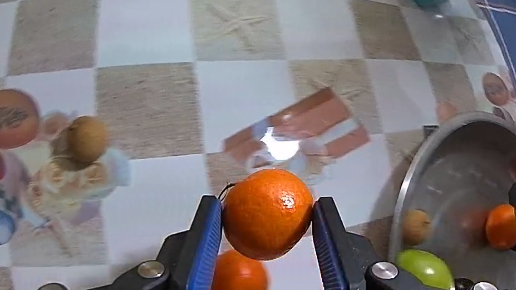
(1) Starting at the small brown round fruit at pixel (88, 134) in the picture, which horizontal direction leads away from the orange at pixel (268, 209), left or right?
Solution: Left.
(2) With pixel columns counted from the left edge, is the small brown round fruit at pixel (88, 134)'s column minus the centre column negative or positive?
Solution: Negative.
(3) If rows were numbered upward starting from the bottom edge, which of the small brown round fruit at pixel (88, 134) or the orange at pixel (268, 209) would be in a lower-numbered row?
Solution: The orange.
